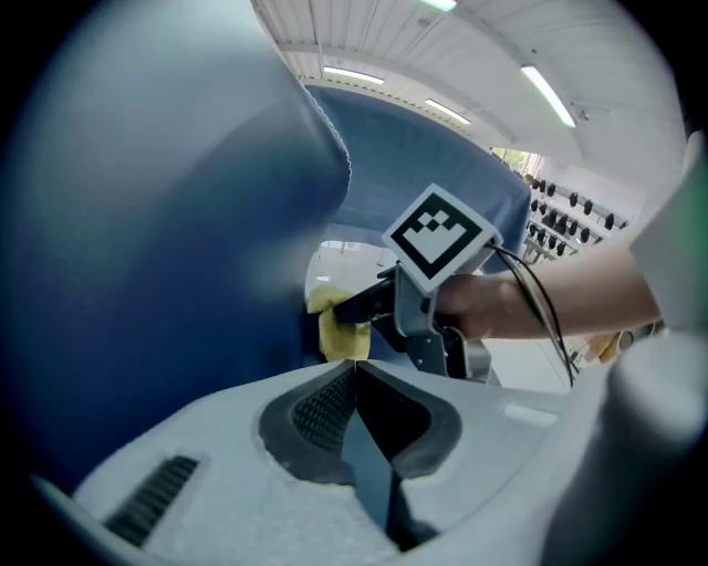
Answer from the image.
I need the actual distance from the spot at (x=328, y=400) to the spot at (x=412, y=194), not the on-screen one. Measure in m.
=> 0.356
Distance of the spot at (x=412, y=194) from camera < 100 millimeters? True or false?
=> false
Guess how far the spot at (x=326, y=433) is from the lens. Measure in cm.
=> 7.2
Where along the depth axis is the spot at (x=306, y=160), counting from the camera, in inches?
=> 5.2
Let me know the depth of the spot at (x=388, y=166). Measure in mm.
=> 268
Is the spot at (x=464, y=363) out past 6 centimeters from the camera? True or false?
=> true
